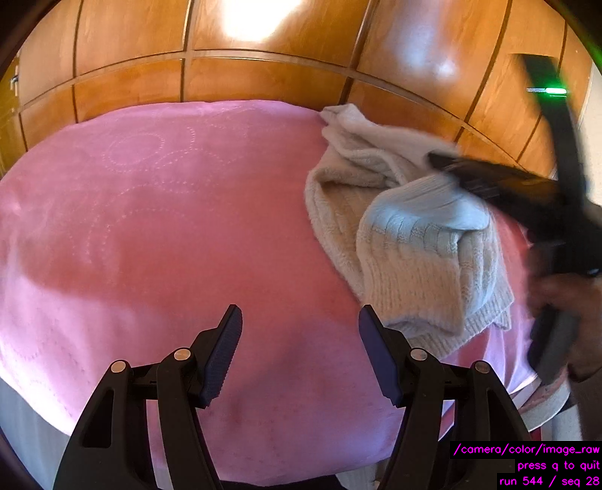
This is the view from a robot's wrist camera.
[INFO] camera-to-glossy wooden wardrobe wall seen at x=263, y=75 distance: 16.4 inches
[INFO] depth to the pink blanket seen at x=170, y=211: 7.7 inches
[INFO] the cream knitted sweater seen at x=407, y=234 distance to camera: 6.9 inches
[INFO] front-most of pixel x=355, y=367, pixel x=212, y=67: pixel x=355, y=367
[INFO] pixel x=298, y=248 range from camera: 8.0 inches
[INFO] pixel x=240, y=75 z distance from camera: 16.0 inches
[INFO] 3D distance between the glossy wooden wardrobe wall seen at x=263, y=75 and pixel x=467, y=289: 21.7 inches
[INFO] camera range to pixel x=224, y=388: 4.7 inches
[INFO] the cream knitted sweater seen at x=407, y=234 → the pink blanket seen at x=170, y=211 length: 8.5 inches
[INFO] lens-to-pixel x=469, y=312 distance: 6.0 inches
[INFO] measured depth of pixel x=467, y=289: 5.9 inches
